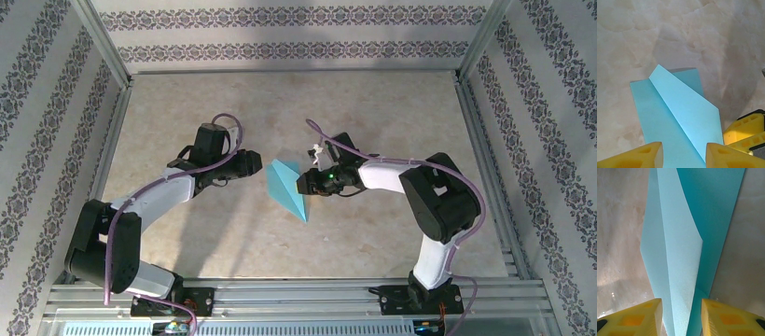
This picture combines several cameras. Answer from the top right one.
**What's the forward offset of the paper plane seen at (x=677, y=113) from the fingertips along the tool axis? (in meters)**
0.098

